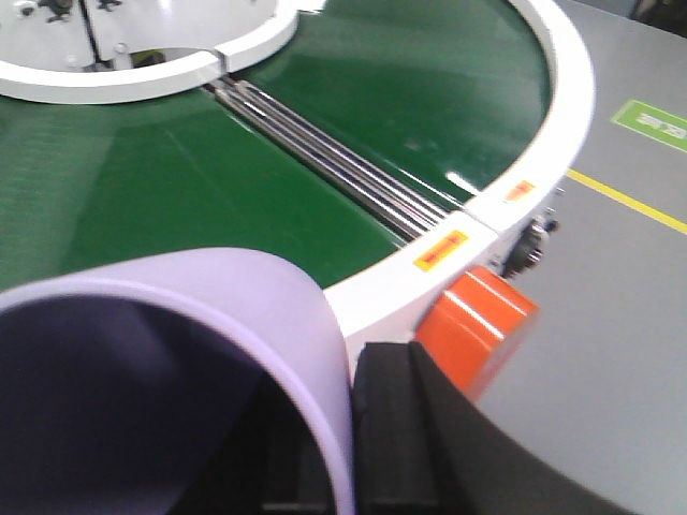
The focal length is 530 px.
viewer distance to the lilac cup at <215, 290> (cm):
10.0
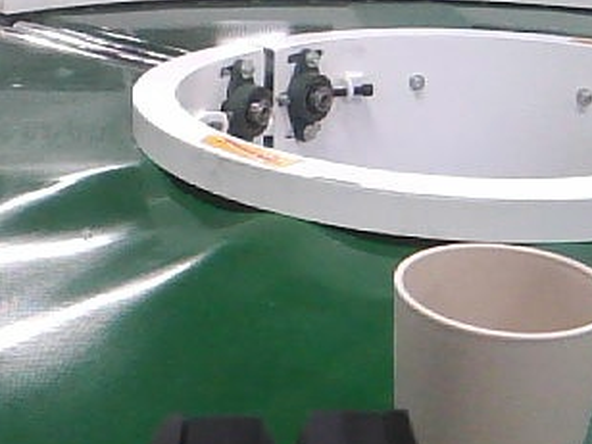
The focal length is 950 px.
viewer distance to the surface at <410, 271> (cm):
35.4
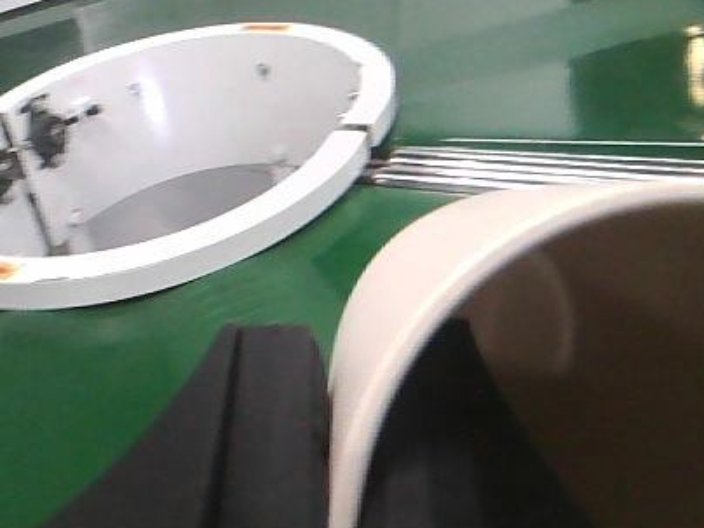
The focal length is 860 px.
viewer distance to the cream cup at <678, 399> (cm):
17.5
